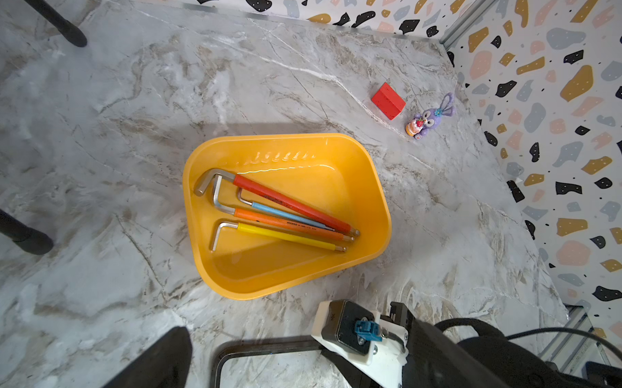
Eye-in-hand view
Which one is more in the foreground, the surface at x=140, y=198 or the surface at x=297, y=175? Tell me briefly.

The surface at x=140, y=198 is closer to the camera.

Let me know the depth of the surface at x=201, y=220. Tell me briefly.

Maybe 266 mm.

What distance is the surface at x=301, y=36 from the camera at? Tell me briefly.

It's about 441 mm away.

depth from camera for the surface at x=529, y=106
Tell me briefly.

Depth: 587 mm.

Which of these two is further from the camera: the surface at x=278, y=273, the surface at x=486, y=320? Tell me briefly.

Farther: the surface at x=486, y=320

